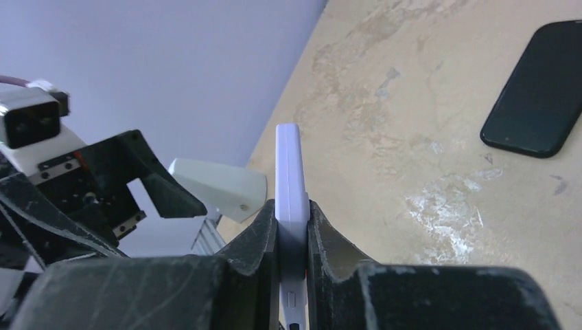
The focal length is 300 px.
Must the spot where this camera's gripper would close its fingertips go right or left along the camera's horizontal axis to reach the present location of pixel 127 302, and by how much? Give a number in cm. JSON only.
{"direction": "left", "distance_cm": 1.6}

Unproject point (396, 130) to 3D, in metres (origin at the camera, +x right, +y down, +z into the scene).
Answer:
(0.151, -0.059, 0.452)

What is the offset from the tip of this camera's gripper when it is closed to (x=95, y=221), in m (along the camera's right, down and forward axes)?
(-0.185, 0.022, 0.127)

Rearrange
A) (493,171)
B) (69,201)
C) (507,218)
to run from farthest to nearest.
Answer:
(493,171) → (507,218) → (69,201)

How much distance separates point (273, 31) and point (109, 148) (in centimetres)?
63.0

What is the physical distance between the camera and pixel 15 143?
23.7 cm

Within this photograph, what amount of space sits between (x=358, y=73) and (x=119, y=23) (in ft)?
1.702

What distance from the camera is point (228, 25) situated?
743mm

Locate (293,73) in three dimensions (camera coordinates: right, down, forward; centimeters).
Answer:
(-0.9, -25.2, 78.9)

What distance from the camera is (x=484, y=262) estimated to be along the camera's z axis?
30.1 centimetres

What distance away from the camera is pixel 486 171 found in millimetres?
331

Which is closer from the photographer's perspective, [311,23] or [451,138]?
[451,138]

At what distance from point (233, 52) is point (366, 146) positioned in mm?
473

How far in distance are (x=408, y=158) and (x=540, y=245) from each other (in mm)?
182

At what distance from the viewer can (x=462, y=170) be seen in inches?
13.91

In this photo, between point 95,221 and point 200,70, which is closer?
point 95,221

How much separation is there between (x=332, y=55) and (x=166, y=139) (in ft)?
1.473

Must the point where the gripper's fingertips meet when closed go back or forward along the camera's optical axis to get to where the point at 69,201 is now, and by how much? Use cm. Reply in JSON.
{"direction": "forward", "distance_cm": 11.9}

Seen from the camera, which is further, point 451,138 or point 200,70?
point 200,70

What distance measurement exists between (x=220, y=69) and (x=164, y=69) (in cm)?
13.4

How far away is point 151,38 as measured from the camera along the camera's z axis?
2.191ft

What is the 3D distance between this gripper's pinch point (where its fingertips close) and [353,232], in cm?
31.5

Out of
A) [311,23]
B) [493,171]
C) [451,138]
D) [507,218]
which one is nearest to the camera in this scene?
[507,218]

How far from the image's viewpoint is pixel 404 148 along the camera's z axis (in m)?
0.428

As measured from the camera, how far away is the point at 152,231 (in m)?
0.778

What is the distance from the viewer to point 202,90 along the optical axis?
2.466 feet

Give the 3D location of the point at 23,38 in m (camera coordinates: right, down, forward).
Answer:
(-0.527, -0.251, 0.570)
